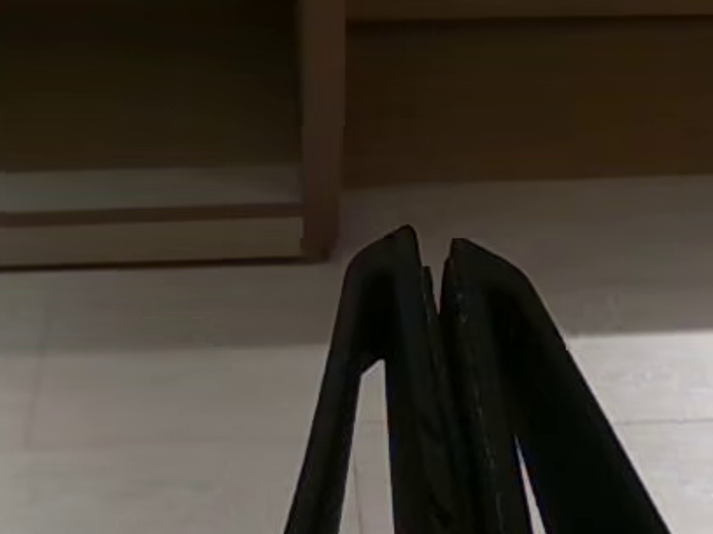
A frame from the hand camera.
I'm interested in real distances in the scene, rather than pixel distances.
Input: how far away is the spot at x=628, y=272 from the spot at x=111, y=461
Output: 57 cm
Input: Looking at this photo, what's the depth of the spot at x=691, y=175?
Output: 133 cm
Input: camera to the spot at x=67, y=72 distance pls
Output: 134 cm
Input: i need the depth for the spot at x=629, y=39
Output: 159 cm
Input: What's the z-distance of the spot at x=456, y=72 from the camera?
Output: 150 cm
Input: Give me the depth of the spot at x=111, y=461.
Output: 98 cm
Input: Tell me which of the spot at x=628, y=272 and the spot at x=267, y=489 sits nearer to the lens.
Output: the spot at x=267, y=489
